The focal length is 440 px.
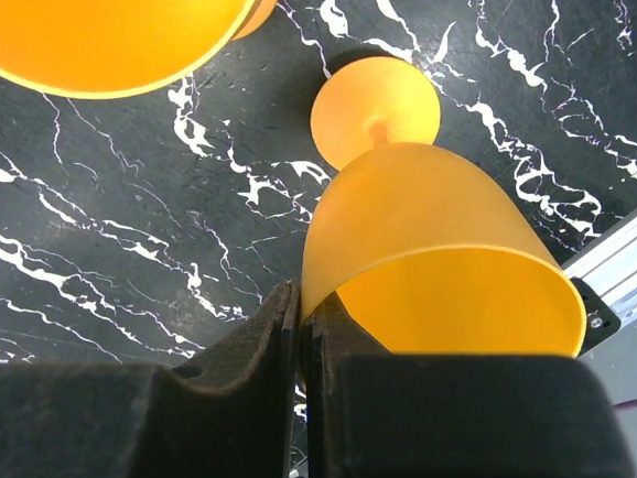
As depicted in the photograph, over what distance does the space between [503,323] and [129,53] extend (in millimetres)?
143

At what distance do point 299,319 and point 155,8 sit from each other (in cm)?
12.1

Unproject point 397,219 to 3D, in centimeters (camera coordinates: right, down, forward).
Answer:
(2.0, -0.5, 11.3)

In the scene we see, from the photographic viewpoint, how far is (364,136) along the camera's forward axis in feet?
0.82

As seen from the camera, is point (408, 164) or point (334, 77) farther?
point (334, 77)

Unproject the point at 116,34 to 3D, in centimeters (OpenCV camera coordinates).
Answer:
(-5.9, -6.0, 12.6)

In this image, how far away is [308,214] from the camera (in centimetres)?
29.3

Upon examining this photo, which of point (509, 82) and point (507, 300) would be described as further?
point (509, 82)

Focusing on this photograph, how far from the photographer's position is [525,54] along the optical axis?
0.25 meters

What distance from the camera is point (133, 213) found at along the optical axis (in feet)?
0.94

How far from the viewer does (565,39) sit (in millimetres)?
249

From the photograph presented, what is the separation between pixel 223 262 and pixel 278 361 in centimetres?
21.8

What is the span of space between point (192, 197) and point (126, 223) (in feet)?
0.16

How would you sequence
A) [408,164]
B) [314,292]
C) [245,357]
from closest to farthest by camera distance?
1. [245,357]
2. [314,292]
3. [408,164]

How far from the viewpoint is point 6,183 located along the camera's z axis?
0.27 meters

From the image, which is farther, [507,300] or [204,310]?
[204,310]

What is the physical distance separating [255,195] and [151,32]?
15.4cm

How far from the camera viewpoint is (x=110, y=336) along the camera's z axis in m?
0.33

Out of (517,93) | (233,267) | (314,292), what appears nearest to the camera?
(314,292)

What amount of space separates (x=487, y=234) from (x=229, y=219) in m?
0.21

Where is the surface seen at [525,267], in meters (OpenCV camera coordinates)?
(0.067, 0.009, 0.140)

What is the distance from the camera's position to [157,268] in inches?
12.02

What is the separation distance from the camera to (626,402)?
0.03m
